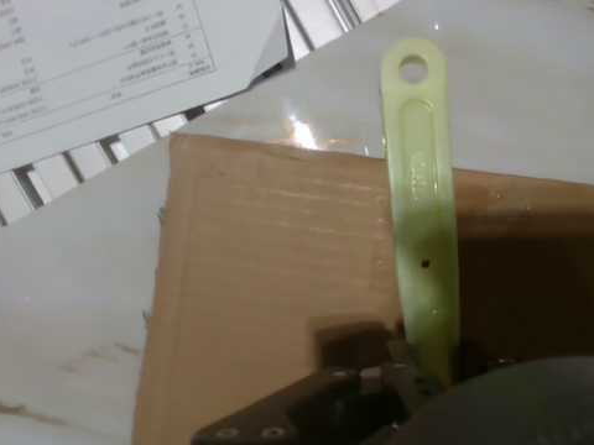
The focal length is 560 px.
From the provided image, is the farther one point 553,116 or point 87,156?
point 87,156

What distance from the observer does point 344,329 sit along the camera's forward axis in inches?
10.89

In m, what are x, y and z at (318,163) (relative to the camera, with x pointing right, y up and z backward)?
(0.011, 0.029, -0.276)

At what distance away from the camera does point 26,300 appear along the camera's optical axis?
0.977 feet

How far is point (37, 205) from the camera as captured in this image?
0.298 m

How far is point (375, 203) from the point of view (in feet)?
0.897

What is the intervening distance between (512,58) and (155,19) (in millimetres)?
179

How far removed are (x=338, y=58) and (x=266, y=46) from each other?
0.118 ft

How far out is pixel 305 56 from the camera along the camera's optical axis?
0.281 meters

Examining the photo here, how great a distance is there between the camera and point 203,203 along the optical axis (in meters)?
0.283

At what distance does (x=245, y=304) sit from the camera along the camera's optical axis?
28.2 cm

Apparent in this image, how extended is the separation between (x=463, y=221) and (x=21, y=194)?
224mm

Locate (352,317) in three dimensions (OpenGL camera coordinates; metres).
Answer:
(0.027, -0.047, -0.276)

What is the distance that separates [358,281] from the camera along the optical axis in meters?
0.275

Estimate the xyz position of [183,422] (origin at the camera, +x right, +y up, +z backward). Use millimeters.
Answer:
(-57, -100, -286)

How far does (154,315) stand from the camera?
0.945 ft

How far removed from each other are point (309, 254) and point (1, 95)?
0.579 ft

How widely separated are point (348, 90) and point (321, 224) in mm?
68

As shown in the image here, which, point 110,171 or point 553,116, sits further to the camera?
point 110,171

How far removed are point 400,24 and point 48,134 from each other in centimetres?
18.6
